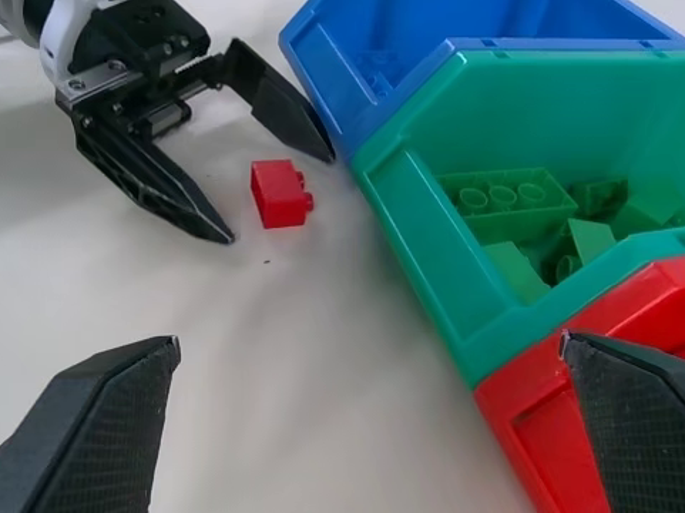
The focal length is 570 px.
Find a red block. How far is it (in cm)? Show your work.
Position in the image: (284, 201)
Endpoints: (280, 161), (286, 227)
Size in the image = sqrt((286 - 280)^2 + (227 - 161)^2) = 66 px
Actual size: about 3.1 cm
Depth = focal length * actual size / size in the image = 570 * 3.1 / 66 = 26.8 cm
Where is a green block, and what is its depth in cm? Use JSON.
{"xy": [647, 118], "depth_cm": 27.6}
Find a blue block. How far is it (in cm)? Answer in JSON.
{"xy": [380, 26], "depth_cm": 31.4}
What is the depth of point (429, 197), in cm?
21.3
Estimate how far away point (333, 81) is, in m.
0.272
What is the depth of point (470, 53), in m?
0.218
